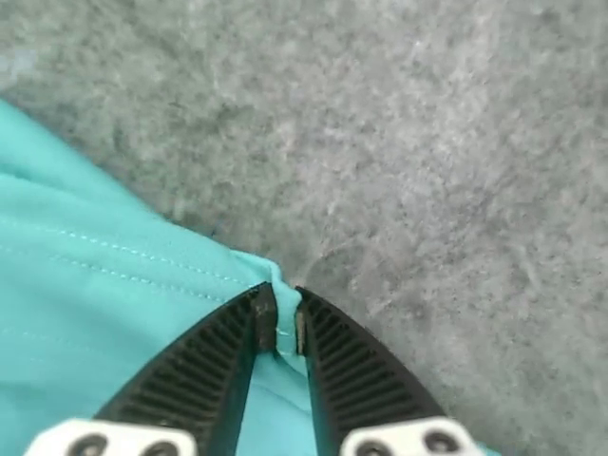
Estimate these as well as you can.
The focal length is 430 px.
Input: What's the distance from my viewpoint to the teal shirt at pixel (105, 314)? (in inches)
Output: about 4.6 in
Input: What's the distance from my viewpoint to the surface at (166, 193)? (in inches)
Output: about 4.9 in
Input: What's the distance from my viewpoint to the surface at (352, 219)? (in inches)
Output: about 5.1 in
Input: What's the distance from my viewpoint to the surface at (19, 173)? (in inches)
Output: about 4.3 in
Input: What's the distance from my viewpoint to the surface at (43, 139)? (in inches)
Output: about 4.4 in
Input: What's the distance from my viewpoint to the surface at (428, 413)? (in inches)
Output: about 3.2 in
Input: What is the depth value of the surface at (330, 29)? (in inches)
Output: about 4.4 in
